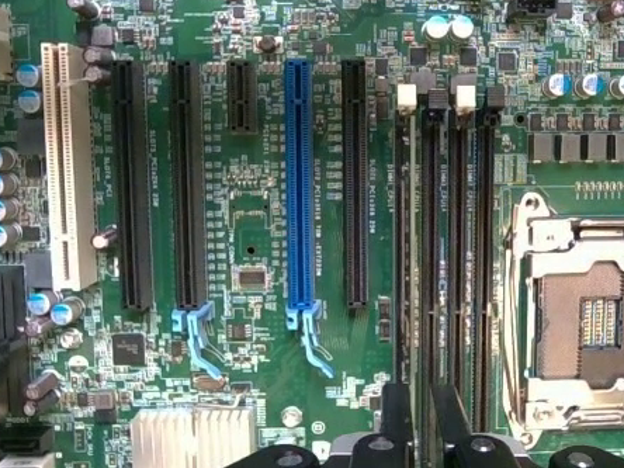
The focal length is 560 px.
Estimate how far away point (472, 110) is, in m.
0.193
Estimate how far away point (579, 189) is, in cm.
21.5
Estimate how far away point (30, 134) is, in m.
0.199
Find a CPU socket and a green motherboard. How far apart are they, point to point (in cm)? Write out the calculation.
CPU socket: pixel (598, 298), depth ~ 21.7 cm
Green motherboard: pixel (600, 158), depth ~ 20.8 cm
Difference across the image ~ 5.5 cm
Depth difference = 21.7 - 20.8 = 0.9 cm
Distance = sqrt(difference across the image**2 + depth difference**2) = sqrt(5.5**2 + 0.9**2) = 5.6 cm
